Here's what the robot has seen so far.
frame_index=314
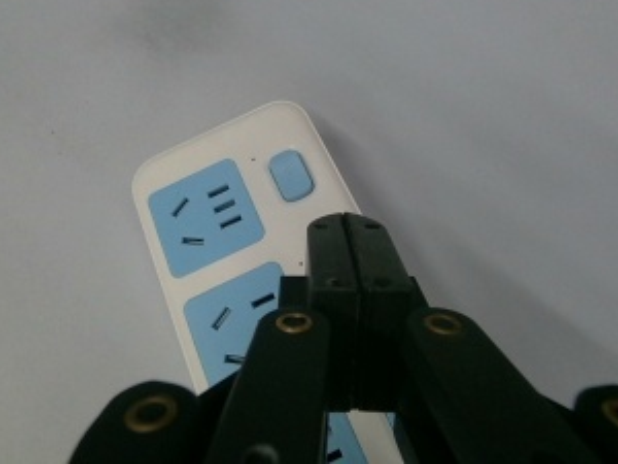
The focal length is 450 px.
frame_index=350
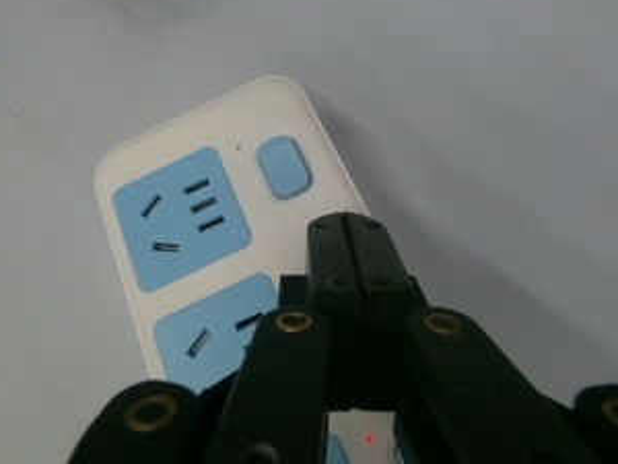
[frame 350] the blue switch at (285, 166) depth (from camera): 5 in
